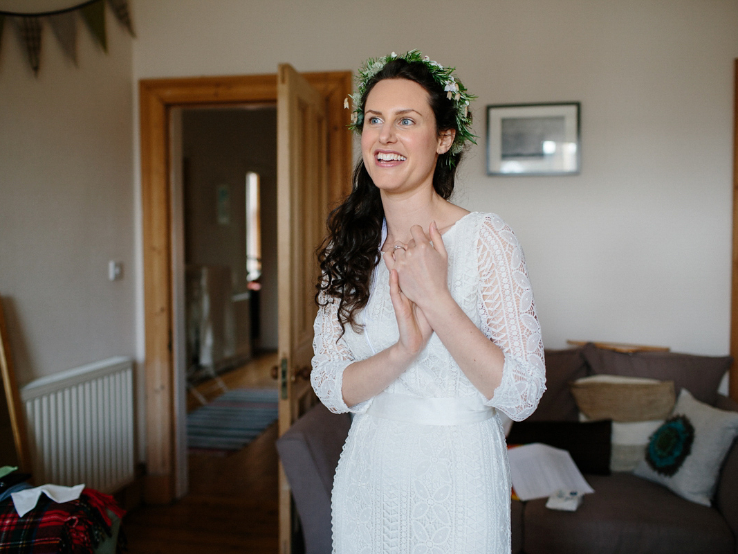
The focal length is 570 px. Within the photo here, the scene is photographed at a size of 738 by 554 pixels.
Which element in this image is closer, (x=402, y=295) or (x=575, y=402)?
(x=402, y=295)

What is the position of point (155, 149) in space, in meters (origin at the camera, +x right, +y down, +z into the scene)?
(-1.19, -0.71, 3.19)

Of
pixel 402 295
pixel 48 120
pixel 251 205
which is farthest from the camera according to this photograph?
pixel 251 205

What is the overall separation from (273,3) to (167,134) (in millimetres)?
931

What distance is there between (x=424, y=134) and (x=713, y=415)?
1.92 m

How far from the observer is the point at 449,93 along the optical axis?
3.90ft

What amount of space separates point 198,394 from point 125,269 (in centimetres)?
255

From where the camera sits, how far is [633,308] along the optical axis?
9.34 feet

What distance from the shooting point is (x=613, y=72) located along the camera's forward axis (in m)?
2.79

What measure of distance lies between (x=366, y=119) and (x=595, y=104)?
2074 mm

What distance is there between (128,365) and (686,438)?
8.90 ft

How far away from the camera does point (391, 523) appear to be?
1144mm

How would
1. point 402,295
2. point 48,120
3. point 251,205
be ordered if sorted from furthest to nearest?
point 251,205 → point 48,120 → point 402,295

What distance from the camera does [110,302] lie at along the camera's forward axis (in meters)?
3.03

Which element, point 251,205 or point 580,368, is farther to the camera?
point 251,205

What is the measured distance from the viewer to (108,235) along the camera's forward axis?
301 centimetres

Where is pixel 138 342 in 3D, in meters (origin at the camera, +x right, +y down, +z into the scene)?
(-1.31, 0.37, 3.26)

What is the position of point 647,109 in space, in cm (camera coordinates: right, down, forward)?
(139, -83, 278)

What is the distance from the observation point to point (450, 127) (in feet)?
4.03

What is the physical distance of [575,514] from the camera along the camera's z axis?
7.01 ft

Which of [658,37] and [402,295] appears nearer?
[402,295]

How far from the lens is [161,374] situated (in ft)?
10.6

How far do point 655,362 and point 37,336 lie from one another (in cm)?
283
